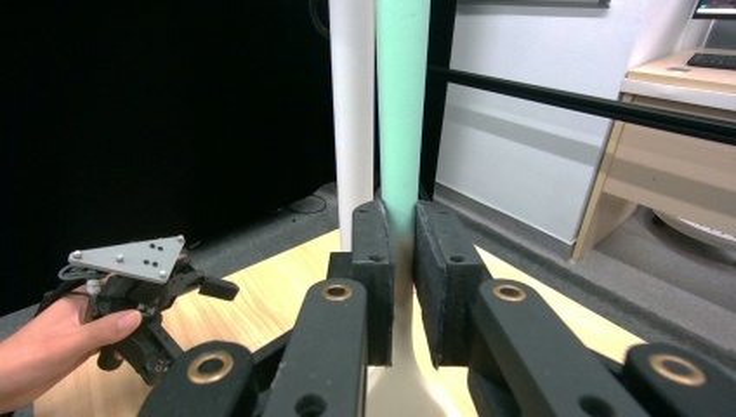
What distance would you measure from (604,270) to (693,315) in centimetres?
27.7

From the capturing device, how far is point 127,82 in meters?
1.135

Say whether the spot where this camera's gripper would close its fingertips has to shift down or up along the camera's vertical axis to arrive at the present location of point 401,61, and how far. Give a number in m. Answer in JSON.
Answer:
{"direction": "up", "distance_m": 0.038}

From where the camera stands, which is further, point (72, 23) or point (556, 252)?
point (556, 252)

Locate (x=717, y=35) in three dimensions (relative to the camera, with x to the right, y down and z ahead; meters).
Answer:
(1.327, -0.653, 1.425)

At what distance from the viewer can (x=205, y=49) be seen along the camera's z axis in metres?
1.231

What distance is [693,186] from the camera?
1114 mm

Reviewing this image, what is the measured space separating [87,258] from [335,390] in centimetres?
32.4

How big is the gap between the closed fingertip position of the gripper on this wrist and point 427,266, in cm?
2.7

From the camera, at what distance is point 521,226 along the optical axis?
1.579 metres

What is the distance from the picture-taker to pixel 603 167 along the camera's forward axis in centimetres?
127.0

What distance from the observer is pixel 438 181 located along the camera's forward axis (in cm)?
188.3

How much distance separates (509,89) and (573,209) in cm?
57.2

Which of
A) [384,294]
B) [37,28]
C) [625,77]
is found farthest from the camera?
[625,77]

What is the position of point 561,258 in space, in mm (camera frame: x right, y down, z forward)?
(761, 196, 1473)

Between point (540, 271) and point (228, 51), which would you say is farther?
point (540, 271)

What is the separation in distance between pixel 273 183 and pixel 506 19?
1.104 meters

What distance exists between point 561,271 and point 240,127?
1.318 metres

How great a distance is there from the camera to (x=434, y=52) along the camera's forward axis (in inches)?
49.44

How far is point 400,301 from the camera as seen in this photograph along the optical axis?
112 millimetres

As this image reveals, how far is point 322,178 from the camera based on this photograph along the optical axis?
177.5 cm

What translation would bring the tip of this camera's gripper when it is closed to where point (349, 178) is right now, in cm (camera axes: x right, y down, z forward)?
(-1.7, -2.0, 5.7)

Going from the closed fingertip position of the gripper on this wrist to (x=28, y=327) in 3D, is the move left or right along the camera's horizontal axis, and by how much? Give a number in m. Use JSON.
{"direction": "left", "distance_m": 0.299}

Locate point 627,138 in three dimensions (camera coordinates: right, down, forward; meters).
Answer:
(0.835, -0.224, 1.201)

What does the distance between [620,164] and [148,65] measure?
5.058 feet

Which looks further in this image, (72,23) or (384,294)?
(72,23)

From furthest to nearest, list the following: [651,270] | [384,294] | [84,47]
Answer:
1. [651,270]
2. [84,47]
3. [384,294]
